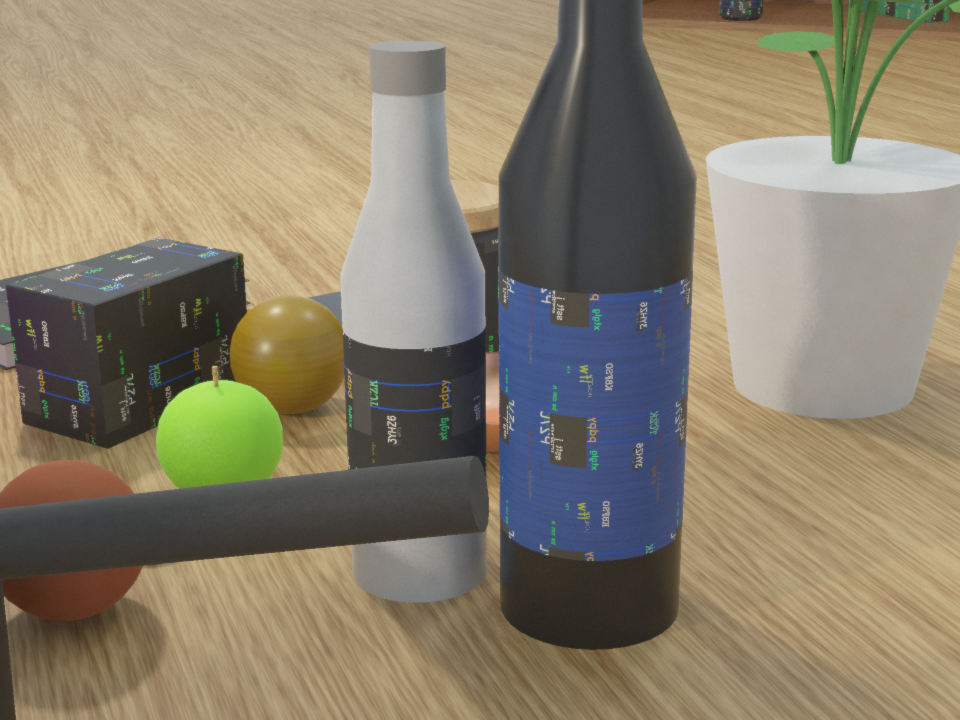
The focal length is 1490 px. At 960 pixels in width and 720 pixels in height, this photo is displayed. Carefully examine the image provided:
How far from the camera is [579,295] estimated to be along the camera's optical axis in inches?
21.69

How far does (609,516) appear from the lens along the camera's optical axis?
1.905 ft

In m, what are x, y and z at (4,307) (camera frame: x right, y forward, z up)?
(-0.311, 0.976, 0.034)

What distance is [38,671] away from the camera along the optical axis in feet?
1.932

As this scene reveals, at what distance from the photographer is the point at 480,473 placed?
427 mm

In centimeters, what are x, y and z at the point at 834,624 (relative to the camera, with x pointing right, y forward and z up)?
(14.7, 61.8, -11.0)

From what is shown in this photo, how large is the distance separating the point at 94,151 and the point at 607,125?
1.084 m

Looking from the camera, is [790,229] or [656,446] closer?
[656,446]

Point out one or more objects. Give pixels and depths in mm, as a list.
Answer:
- bottle (413,321): 595 mm

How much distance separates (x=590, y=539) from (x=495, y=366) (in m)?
0.277

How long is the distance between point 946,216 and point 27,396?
50.6 cm

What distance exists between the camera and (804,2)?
8.495 ft

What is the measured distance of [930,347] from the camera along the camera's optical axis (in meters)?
0.940

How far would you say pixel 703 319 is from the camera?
99.6 centimetres

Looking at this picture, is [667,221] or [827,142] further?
[827,142]

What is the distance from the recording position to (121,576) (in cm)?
60.8

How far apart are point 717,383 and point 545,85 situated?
0.369m

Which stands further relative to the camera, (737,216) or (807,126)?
(807,126)
